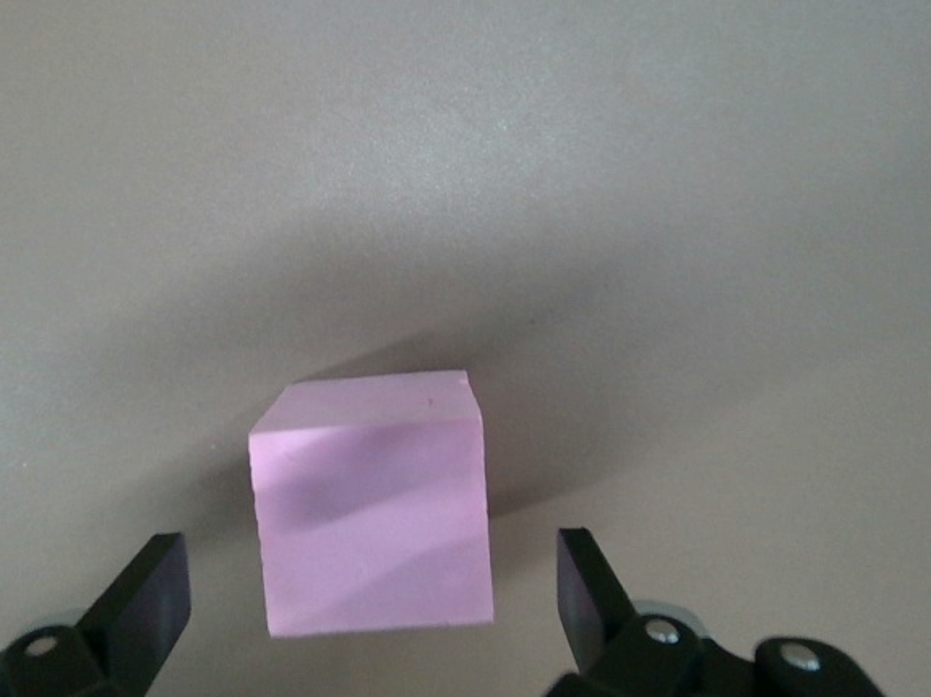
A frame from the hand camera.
### In the wrist view, how should the gripper be shifted to sit in line with the purple block (centimeters)? Just the number. Positive means right and up.
(-0.2, 0.7)

### Robot self-check: advance 3 cm in gripper direction; still short of the purple block? (yes/no)
No.

